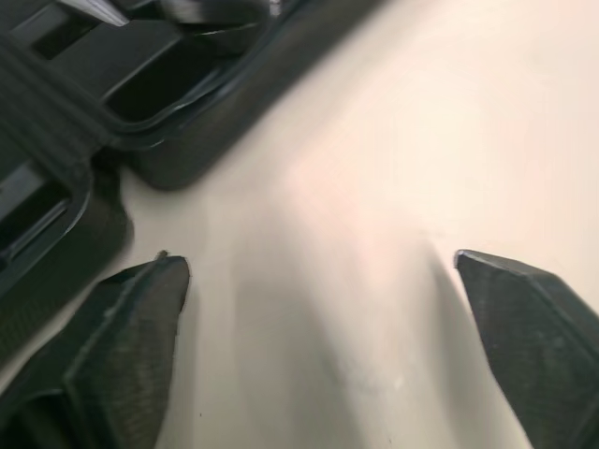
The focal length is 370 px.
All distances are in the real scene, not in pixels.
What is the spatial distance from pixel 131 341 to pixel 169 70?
0.326 ft

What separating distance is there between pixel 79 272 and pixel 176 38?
8.7 cm

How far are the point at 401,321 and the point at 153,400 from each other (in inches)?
2.57

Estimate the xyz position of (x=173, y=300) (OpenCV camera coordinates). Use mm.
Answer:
(-30, 17, 87)

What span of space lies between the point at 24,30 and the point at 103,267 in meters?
0.10

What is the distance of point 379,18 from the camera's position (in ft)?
0.51

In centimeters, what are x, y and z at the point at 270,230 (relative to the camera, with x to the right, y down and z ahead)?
(-0.9, 0.1, 11.7)

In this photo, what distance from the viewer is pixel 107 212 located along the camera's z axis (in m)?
0.10

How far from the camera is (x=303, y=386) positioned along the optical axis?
0.10 meters

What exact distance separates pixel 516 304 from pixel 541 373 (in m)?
0.01

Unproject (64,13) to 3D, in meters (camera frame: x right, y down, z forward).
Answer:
(-0.093, -0.085, 0.144)

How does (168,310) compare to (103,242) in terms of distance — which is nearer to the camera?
(168,310)

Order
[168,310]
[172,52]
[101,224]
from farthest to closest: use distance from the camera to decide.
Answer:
[172,52], [101,224], [168,310]

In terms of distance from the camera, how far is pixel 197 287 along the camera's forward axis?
4.31 inches

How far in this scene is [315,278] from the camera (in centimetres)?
10.9

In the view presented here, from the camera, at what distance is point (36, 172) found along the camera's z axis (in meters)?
0.12

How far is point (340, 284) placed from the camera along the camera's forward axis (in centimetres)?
10.8

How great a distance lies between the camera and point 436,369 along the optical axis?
9.5 cm

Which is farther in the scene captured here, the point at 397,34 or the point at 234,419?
the point at 397,34

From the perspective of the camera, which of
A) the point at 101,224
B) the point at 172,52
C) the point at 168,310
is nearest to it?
the point at 168,310

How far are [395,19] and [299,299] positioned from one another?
0.13 metres

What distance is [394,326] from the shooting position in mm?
101
